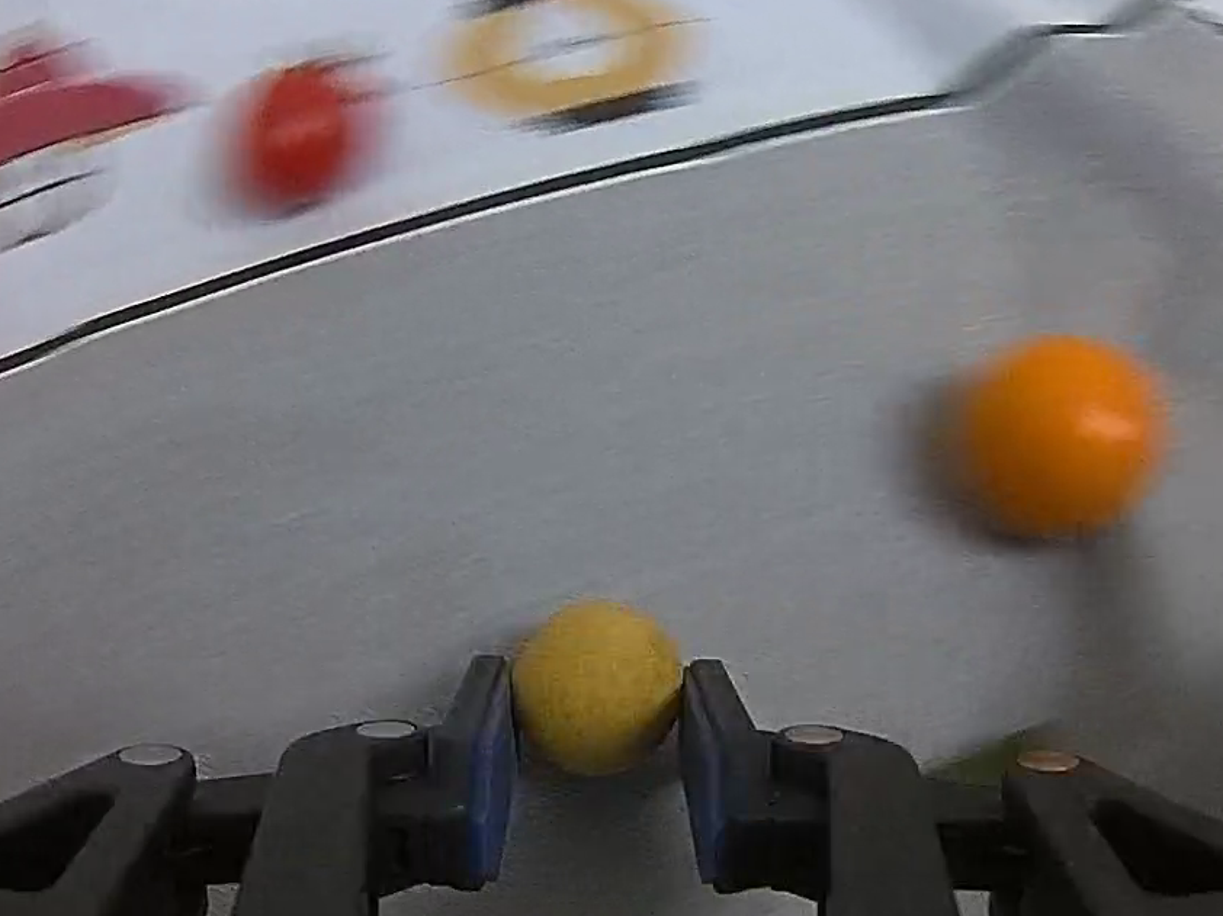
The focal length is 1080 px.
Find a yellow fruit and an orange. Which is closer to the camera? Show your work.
Yellow fruit: pixel (596, 681), depth ≈ 14.0 cm
Orange: pixel (1063, 426), depth ≈ 17.7 cm
Depths: 14.0 < 17.7
Closer: yellow fruit
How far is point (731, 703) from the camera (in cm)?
12.6
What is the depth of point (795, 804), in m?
0.101
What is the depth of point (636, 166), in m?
0.234
